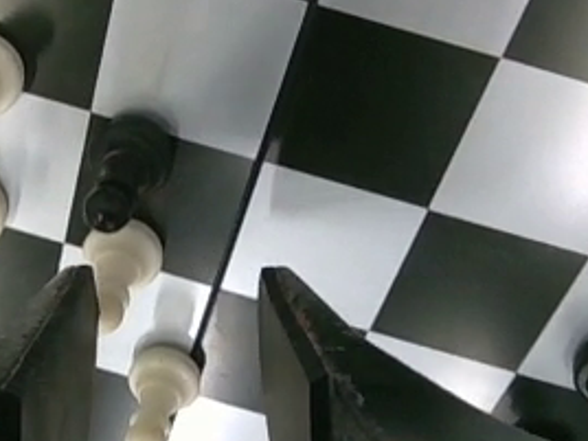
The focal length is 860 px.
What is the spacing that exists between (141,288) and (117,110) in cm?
4.1

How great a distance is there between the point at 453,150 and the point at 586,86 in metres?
0.02

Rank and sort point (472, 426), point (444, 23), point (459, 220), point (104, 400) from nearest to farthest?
point (472, 426) < point (444, 23) < point (459, 220) < point (104, 400)

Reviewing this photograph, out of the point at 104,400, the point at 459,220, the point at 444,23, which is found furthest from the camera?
the point at 104,400

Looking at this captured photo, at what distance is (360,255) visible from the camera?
0.17 meters

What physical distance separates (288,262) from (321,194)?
17mm

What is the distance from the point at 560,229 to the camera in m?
0.17

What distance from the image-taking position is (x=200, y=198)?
16.4 centimetres

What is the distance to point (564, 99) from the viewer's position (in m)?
0.15

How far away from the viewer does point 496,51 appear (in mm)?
146

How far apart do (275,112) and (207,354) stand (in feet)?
0.20

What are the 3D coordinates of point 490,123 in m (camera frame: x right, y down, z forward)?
(0.033, -0.017, 0.153)

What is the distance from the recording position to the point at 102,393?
0.643 ft

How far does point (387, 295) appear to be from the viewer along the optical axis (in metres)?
0.17

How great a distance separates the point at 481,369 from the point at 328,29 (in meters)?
0.08

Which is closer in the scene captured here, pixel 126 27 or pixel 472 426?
pixel 472 426

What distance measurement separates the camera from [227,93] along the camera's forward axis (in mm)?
152

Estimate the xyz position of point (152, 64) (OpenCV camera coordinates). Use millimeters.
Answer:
(-25, -28, 149)

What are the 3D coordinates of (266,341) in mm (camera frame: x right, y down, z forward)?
(-5, 21, 152)

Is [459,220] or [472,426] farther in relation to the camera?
[459,220]

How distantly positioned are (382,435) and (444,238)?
90 millimetres

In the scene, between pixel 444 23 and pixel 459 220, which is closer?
pixel 444 23

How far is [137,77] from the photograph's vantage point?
150 millimetres
